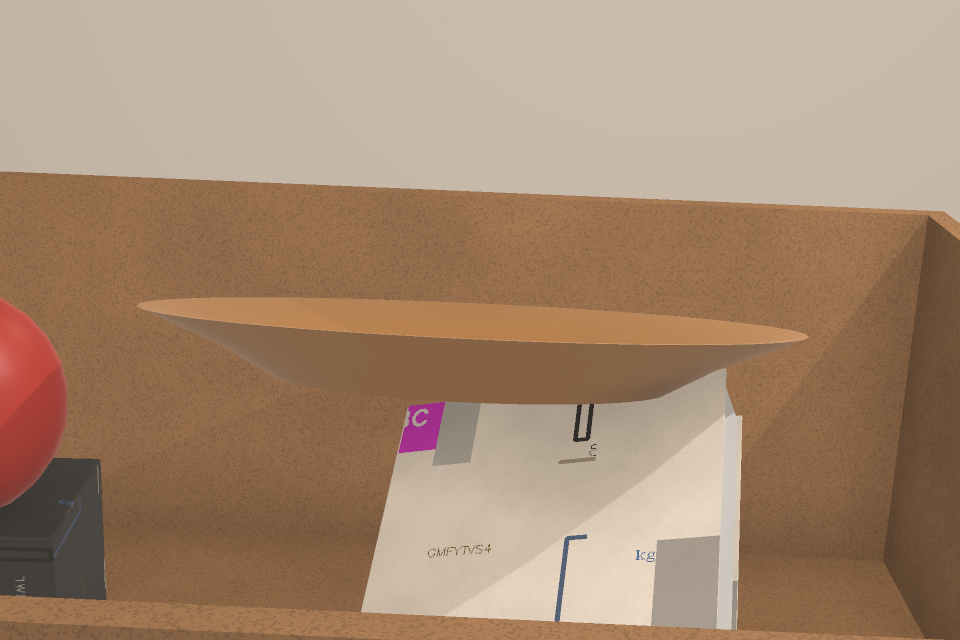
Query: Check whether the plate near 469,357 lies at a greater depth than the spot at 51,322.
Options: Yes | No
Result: No
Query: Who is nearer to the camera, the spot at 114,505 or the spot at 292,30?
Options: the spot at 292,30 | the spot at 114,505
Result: the spot at 114,505
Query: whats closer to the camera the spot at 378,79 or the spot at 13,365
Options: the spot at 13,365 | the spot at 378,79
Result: the spot at 13,365
